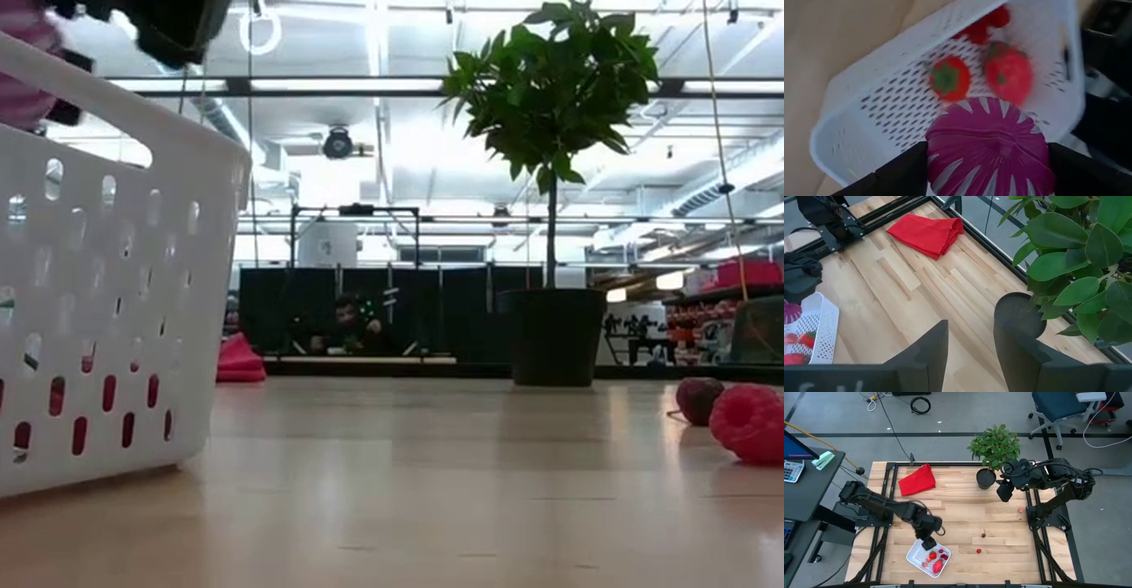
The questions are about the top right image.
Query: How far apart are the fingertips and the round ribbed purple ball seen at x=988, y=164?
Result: 0.9 in.
